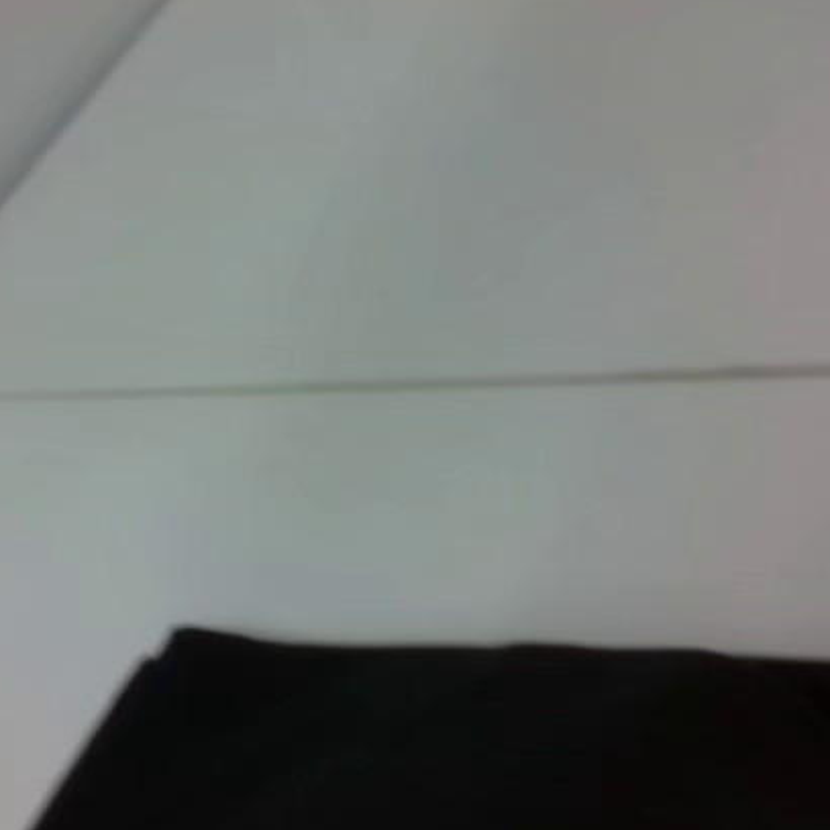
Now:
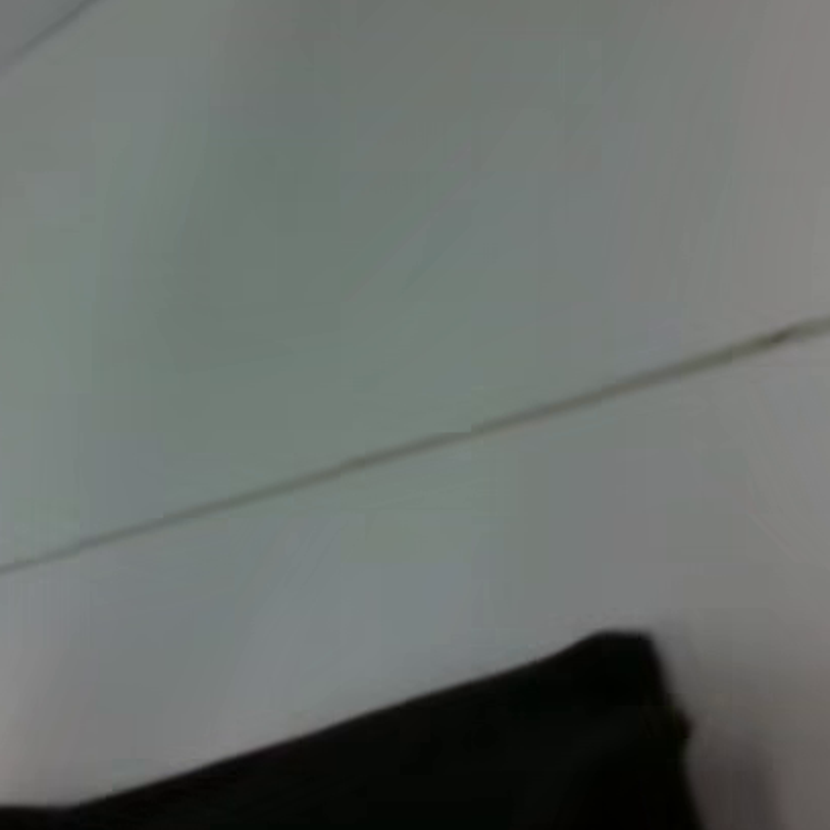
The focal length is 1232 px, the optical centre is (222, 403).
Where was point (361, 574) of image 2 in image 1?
[624, 485]
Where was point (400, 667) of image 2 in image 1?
[655, 589]
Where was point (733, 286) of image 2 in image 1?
out of view
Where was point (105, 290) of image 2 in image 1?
[369, 133]
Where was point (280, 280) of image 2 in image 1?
[576, 164]
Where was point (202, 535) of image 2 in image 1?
[446, 405]
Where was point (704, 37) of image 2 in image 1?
out of view
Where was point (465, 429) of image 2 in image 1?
[774, 367]
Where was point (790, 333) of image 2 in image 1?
out of view
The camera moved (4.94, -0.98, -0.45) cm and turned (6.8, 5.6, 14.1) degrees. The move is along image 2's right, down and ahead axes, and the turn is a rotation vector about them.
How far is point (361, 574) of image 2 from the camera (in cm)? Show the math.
Match in image 1: (624, 485)
Lens distortion: small
Without the rotation = (624, 485) rotated by (-6.8, -5.6, -14.1) degrees = (524, 543)
Shift in x = 524 - 361 = 163 px
Pixels from centre = 524 - 222 = 302 px
Depth = (focal length · move right - pixels from centre · move ahead) / shift = (1232 · 4.94 - 302 · (-0.45)) / 163 = (6086.08 - (-135.9)) / 163 = 6221.98 / 163 = 38.2 cm
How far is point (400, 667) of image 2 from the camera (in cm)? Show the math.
Match in image 1: (655, 589)
Lens distortion: small
Without the rotation = (655, 589) rotated by (-6.8, -5.6, -14.1) degrees = (581, 636)
Shift in x = 581 - 400 = 181 px
Pixels from centre = 581 - 222 = 359 px
Depth = (focal length · move right - pixels from centre · move ahead) / shift = (1232 · 4.94 - 359 · (-0.45)) / 181 = (6086.08 - (-161.55)) / 181 = 6247.63 / 181 = 34.5 cm
